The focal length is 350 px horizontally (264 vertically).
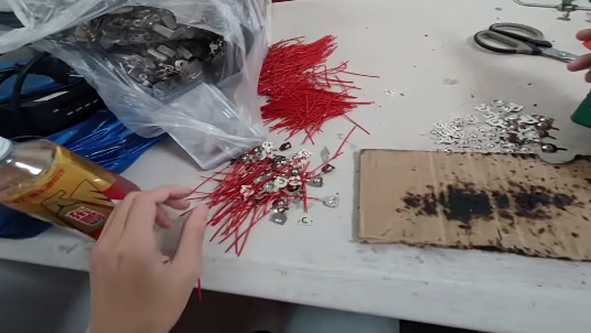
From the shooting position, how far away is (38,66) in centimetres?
32.7

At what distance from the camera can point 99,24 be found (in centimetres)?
34.3

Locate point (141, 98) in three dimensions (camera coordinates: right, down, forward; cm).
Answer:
(-15.7, -9.0, 33.7)

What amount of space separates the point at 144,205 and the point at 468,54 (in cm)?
42.5

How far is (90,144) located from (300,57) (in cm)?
30.3

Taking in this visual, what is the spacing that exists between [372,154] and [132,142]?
268 millimetres

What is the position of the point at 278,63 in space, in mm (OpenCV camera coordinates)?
(-23, -189, 463)

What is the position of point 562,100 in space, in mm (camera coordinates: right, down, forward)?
(267, -91, 368)

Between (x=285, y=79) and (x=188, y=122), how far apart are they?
0.534 feet

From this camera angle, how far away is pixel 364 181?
351 mm

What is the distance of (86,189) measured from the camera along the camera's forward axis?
290 millimetres

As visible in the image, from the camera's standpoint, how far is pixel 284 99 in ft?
1.394

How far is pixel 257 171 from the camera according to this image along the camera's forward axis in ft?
1.229

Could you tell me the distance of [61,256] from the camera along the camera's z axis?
384mm

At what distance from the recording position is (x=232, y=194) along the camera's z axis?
1.199ft

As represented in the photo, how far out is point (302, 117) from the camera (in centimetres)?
40.9

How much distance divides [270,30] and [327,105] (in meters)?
0.244
